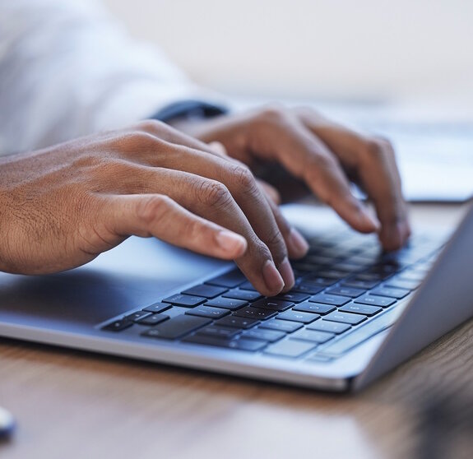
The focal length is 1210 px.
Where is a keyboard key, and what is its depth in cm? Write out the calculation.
Pixel: (227, 343)
Endpoints: (183, 339), (265, 345)
Span in the image = √((265 - 183)² + (345 - 339)²) = 82 px
Physical span ≈ 3.5 cm
Distance = focal length × physical span / span in the image = 1210 × 3.5 / 82 = 51.6 cm
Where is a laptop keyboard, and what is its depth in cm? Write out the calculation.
Pixel: (301, 313)
Endpoints: (101, 328), (427, 271)
Span in the image = √((427 - 101)² + (328 - 271)²) = 331 px
Physical span ≈ 15.9 cm
Distance = focal length × physical span / span in the image = 1210 × 15.9 / 331 = 58.1 cm
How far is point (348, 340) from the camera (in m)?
0.530
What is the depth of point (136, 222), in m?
0.569
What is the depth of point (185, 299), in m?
0.589
